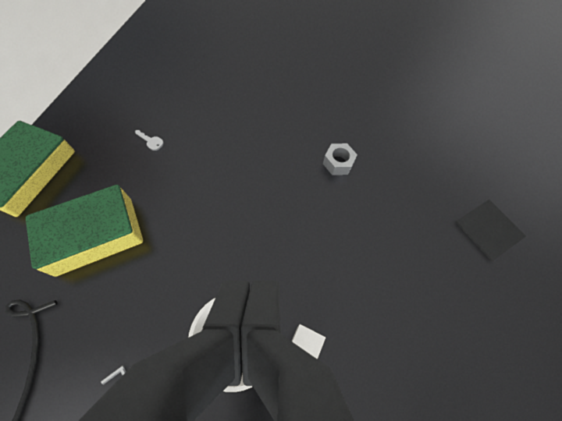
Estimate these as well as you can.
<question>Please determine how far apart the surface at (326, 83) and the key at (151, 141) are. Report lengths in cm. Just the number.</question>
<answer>29.1</answer>
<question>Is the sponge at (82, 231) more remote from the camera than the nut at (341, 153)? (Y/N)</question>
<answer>N</answer>
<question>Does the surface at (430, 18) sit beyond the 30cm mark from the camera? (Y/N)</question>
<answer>Y</answer>
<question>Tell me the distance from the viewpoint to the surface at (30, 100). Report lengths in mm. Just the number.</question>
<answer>1669</answer>
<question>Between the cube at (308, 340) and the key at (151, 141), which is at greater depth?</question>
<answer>key</answer>
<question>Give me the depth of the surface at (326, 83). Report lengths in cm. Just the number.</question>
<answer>51.0</answer>
